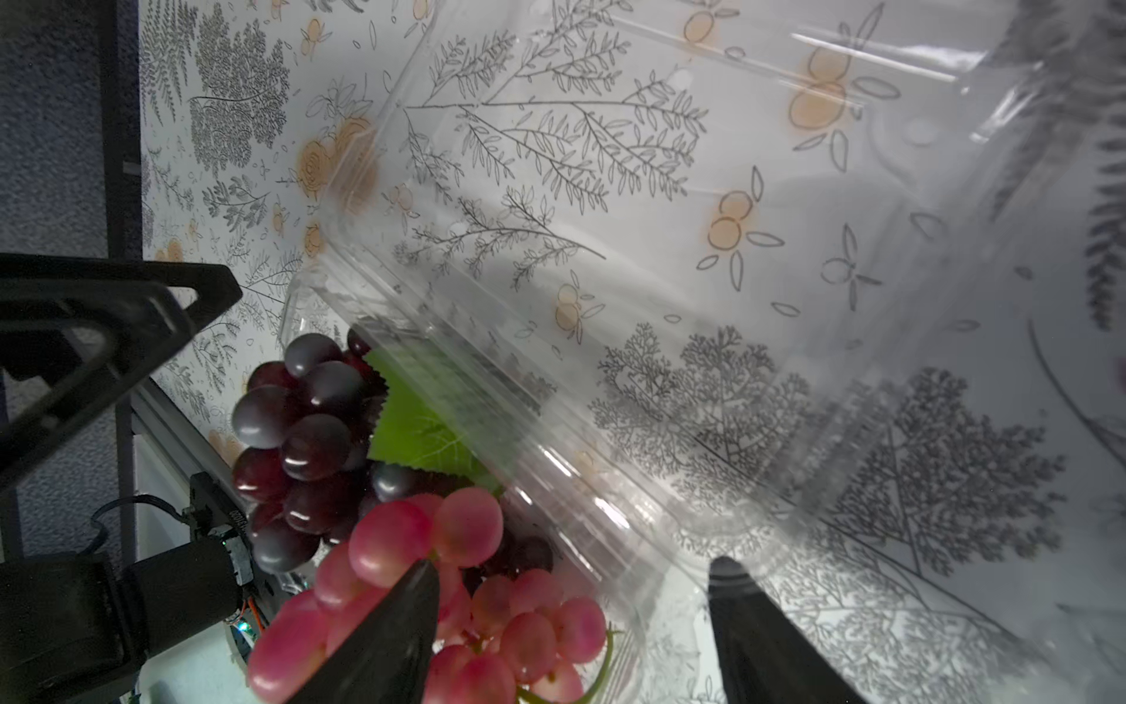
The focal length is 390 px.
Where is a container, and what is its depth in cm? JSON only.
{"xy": [662, 216], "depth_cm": 12.9}
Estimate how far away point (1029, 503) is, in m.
0.092
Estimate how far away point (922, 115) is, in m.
0.096
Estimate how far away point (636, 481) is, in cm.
14.2
